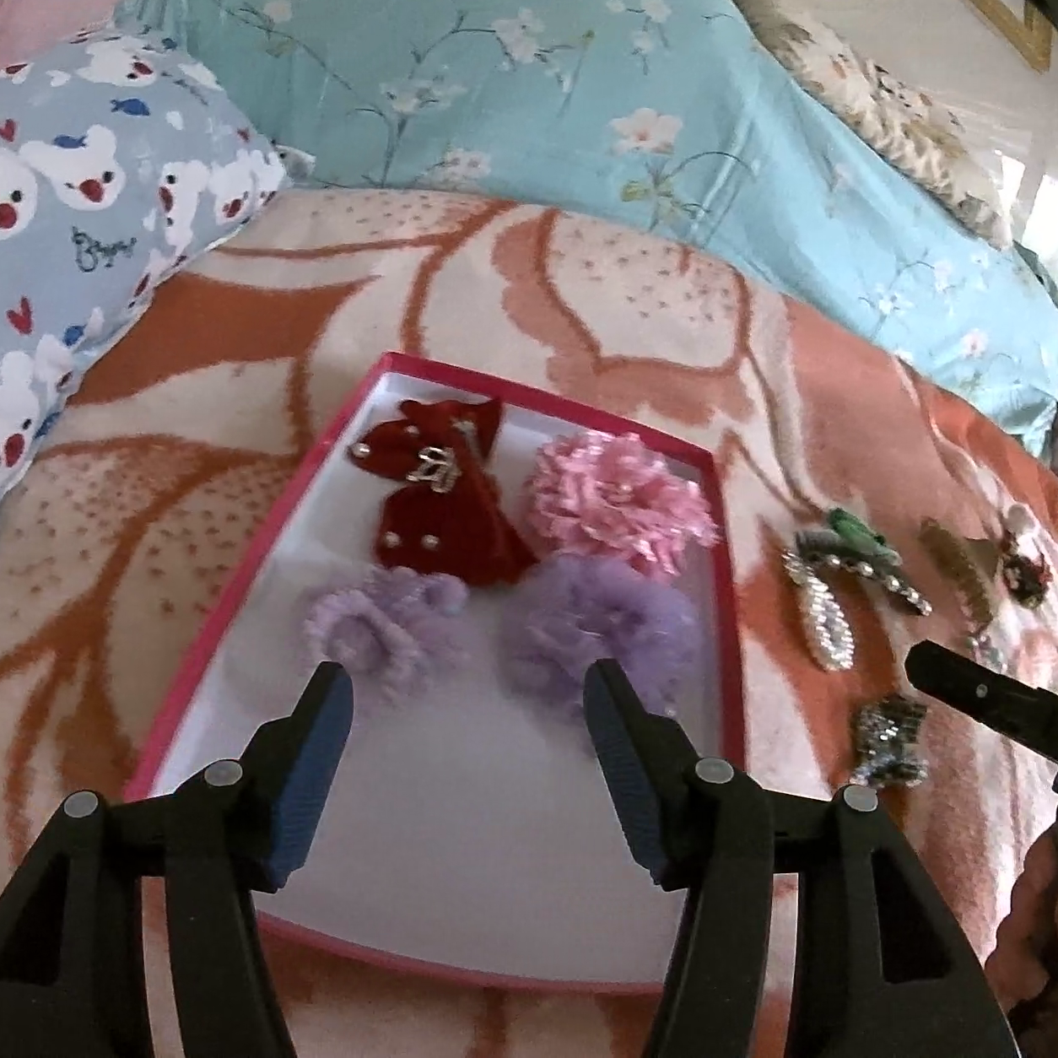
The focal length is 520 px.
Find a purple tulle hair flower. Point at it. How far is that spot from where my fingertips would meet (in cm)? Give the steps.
Where the fingertips would meet: pixel (467, 677), depth ≈ 13.1 cm
Purple tulle hair flower: pixel (579, 610), depth ≈ 21.4 cm
Forward = object depth - fingertip depth = 21.4 - 13.1 = 8.3 cm
Right of the fingertips ≈ 4.6 cm
Down from the fingertips ≈ -0.6 cm
Distance = √(forward² + right² + down²) = √(8.3² + 4.6² + (-0.6)²) = 9.5 cm
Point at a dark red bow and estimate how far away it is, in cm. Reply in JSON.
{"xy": [439, 526], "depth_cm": 23.8}
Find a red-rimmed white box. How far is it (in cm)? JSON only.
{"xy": [471, 850], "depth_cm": 16.2}
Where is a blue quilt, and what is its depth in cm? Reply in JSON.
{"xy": [452, 104], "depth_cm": 34.8}
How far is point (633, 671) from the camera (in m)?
0.20
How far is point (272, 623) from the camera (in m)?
0.20
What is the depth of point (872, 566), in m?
0.28
